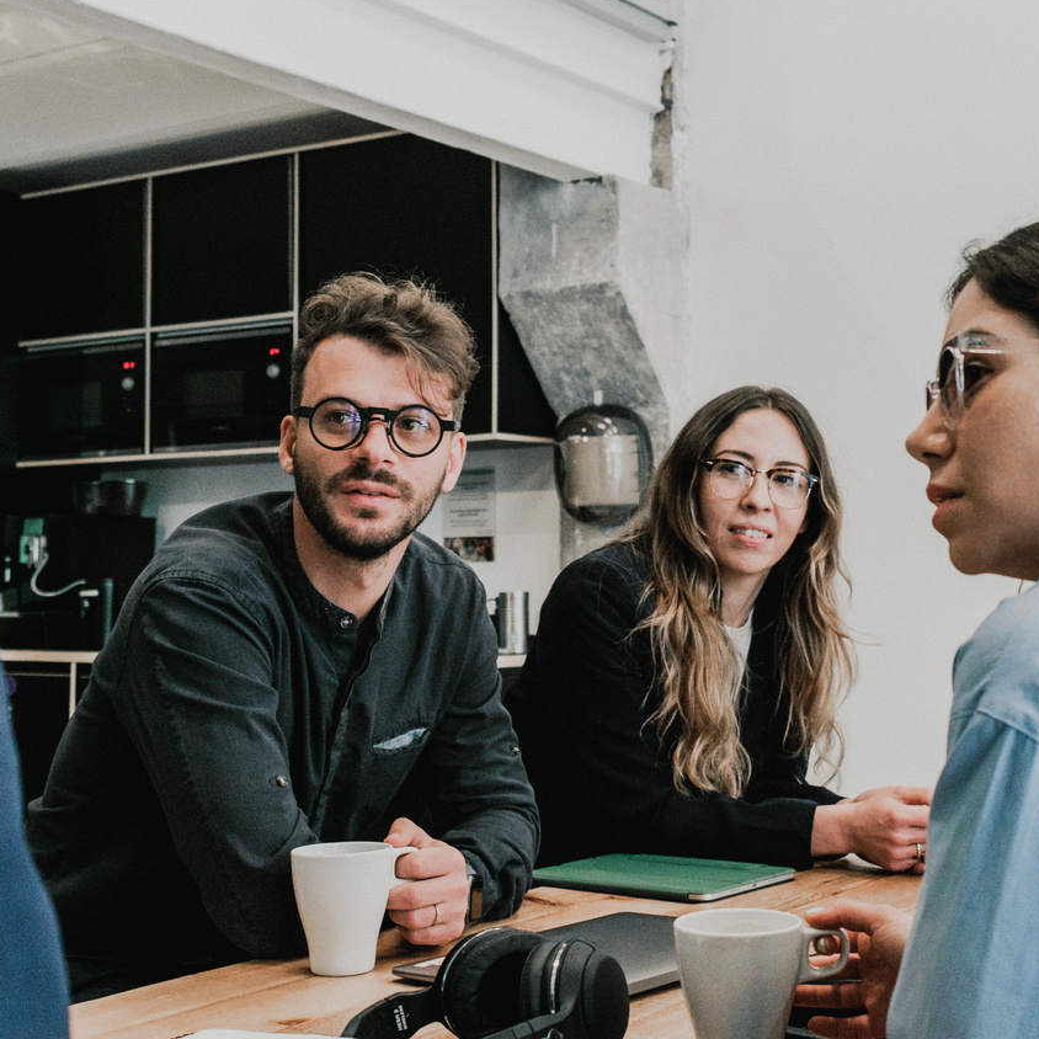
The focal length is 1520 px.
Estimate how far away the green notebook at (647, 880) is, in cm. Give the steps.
Opposite edges: (538, 867), (770, 885)
True span: about 27.4 cm
Span in pixels = sqrt((770 - 538)^2 + (885 - 867)^2) = 233 px
Distance = focal length * true span / span in pixels = 1520 * 27.4 / 233 = 178.7 cm
